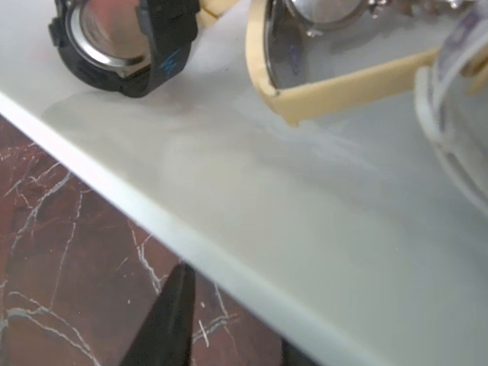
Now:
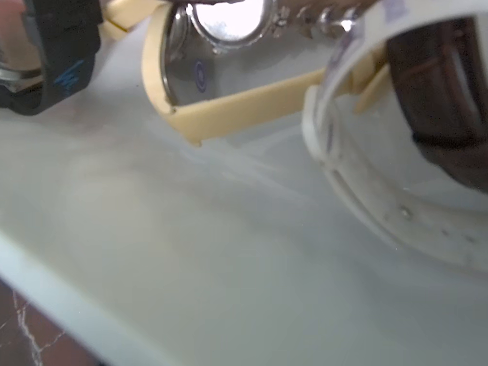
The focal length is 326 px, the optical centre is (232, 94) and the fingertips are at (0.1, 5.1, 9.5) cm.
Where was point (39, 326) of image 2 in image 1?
[157, 260]
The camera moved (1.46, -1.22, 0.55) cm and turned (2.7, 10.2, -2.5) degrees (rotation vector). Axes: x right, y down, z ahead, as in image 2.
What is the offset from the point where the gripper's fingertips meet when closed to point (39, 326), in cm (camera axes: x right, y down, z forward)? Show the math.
In image 1: (157, 260)
Lens distortion: small
Without the rotation = (157, 260) rotated by (-2.7, -10.2, 2.5) degrees = (81, 286)
Parallax in x = 81 - 39 = 42 px
Pixels from centre = 81 - 232 = -151 px
Depth = (focal length · move right - pixels from centre · move ahead) / parallax = (326 · 1.46 - (-151) · 0.55) / 42 = (475.96 - (-83.05)) / 42 = 559.01 / 42 = 13.3 cm
Right of the camera ≈ -7.9 cm
Down from the camera ≈ 8.9 cm
Offset = (right, down, depth) - fingertips = (-7.9, 8.9, 13.3) - (0.1, 5.1, 9.5) = (-8.0, 3.8, 3.8) cm
Would the fingertips close on that exact spot? no
